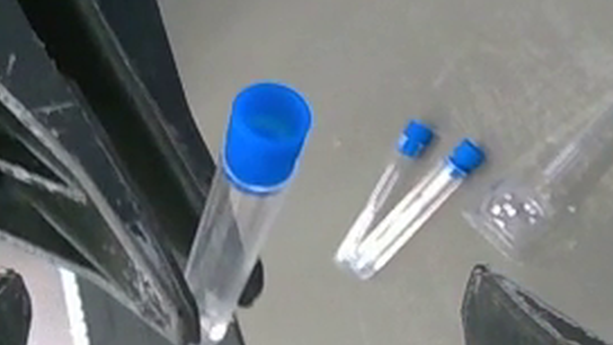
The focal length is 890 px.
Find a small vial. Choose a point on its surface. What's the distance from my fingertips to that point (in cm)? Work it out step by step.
Where the fingertips would meet: pixel (245, 292), depth ≈ 14.9 cm
Small vial: pixel (271, 118), depth ≈ 13.5 cm
Forward = object depth - fingertip depth = 13.5 - 14.9 = -1.4 cm
Right of the fingertips ≈ 0.4 cm
Down from the fingertips ≈ -2.8 cm
Total distance = √(forward² + right² + down²) = √((-1.4)² + 0.4² + (-2.8)²) = 3.2 cm
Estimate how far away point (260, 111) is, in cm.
13.6
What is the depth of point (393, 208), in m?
0.449
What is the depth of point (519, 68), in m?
0.423
